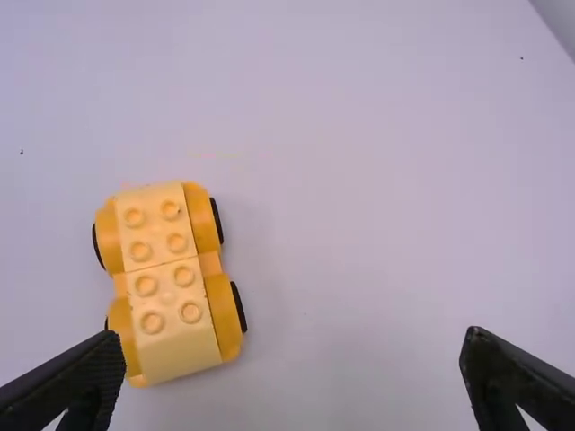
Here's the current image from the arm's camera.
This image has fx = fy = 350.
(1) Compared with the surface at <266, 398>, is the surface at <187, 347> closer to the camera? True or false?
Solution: true
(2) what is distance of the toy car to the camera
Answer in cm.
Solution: 17.3
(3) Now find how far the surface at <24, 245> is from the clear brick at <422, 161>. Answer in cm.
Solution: not in view
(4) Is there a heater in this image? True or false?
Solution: false
